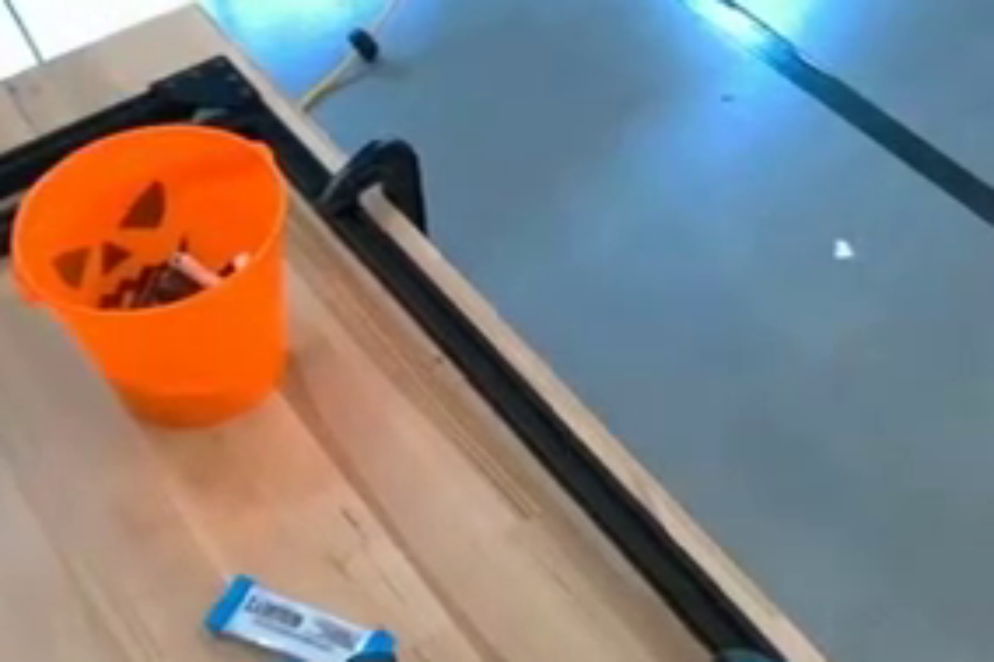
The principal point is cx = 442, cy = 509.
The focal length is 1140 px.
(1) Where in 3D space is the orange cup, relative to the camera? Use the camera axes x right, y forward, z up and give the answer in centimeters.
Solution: (-17.3, 67.2, 18.8)
